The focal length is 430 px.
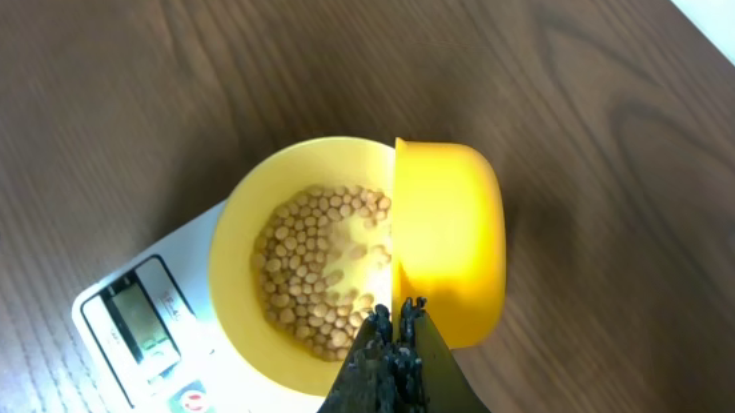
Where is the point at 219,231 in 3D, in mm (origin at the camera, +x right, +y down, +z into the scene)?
(-68, 11, 203)

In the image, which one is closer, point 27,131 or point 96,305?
point 96,305

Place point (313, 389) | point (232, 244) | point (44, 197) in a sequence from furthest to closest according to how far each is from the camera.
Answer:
point (44, 197)
point (232, 244)
point (313, 389)

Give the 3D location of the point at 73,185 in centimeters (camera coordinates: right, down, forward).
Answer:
(-19.3, -1.4, 28.9)

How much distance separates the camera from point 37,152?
0.963 feet

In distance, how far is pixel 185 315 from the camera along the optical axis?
0.253 metres

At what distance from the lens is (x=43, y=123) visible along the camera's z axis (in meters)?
0.298

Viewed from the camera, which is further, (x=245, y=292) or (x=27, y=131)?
(x=27, y=131)

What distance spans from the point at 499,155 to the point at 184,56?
0.777ft

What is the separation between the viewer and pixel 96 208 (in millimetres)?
287

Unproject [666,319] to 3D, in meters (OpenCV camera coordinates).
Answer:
(0.199, 0.075, 0.280)

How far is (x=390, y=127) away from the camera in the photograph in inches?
11.98

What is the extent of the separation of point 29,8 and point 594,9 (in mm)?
427

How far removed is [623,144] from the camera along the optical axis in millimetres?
307

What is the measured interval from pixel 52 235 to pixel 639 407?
38.9 cm

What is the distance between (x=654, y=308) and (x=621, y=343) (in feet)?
0.112

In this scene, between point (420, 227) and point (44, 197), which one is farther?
point (44, 197)

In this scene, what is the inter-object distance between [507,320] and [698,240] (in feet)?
0.493

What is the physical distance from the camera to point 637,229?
0.293 meters

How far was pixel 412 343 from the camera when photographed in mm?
80

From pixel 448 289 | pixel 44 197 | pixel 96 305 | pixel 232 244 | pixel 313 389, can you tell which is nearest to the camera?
pixel 448 289

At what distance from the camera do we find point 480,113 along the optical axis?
309 millimetres

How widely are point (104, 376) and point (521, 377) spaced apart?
24.7 cm
